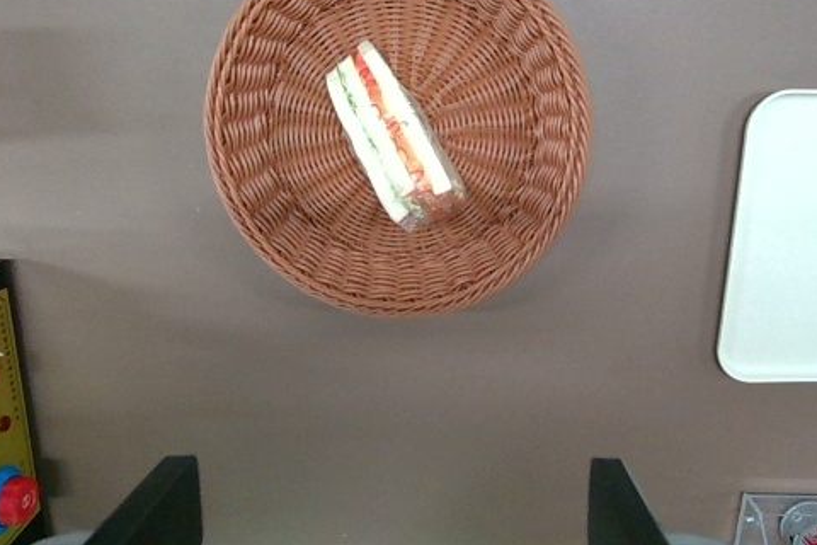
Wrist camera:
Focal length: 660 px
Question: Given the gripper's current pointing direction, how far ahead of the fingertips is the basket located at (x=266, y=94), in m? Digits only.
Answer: 0.397

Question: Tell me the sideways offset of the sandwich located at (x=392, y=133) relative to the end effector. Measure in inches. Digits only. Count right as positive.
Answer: -1.0

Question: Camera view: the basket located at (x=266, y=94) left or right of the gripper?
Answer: left

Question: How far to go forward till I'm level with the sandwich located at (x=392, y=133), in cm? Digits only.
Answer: 31.9

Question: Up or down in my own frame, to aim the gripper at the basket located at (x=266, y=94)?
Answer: up

